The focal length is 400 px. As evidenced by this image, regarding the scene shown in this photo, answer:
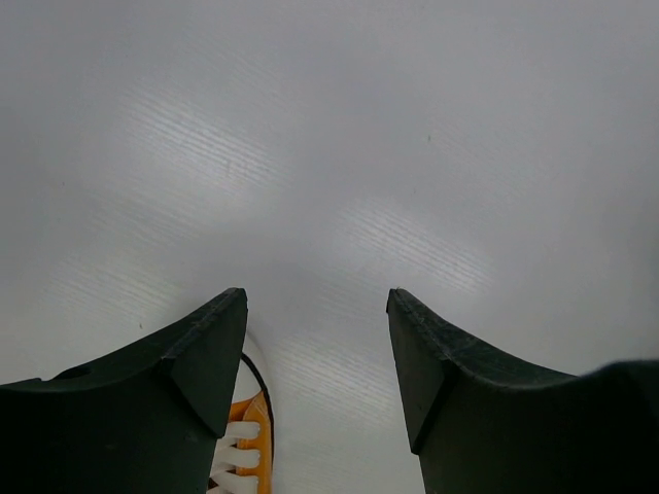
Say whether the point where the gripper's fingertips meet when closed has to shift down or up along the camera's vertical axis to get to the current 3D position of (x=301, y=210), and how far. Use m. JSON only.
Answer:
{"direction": "up", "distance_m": 0.048}

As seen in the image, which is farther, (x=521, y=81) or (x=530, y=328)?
(x=530, y=328)

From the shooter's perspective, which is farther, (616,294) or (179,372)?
(616,294)

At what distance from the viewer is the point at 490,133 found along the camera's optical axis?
0.334 m

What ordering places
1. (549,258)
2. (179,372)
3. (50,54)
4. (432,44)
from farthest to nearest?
1. (549,258)
2. (432,44)
3. (50,54)
4. (179,372)

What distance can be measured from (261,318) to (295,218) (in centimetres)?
8.0

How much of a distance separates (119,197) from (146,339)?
214 millimetres

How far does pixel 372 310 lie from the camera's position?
0.326 meters

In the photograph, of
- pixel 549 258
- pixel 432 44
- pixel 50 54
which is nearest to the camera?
pixel 50 54

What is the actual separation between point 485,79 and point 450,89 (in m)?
0.033

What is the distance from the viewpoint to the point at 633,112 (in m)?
0.366

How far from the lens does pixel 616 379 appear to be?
0.035 metres

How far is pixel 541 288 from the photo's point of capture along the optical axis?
361 mm

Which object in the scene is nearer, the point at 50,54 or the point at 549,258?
the point at 50,54

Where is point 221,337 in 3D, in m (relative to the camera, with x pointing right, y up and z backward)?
(-0.032, -0.024, -0.115)

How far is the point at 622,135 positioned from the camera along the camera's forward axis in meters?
0.365

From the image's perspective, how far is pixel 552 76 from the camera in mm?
343

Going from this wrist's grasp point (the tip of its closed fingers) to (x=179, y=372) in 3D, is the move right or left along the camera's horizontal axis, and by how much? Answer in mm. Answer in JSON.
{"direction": "left", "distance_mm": 26}

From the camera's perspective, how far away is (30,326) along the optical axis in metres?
0.271

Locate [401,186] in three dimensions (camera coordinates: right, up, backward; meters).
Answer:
(0.055, 0.053, -0.321)

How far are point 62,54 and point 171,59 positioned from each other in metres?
0.067

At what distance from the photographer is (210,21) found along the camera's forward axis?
27.7 cm

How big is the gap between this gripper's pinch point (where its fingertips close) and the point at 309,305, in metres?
0.167

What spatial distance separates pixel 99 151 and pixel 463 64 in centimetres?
28.2

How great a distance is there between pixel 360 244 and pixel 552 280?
186mm

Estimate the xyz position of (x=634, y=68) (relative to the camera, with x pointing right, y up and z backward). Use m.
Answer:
(0.274, 0.167, -0.361)

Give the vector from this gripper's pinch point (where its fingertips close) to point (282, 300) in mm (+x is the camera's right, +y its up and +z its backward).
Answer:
(-32, -20, -159)
